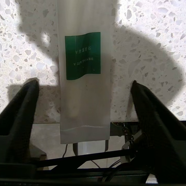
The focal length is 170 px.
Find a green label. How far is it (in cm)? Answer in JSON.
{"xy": [83, 57], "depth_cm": 11.9}
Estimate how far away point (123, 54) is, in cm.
11.9
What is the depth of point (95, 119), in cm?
14.1
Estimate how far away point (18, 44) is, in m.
0.118
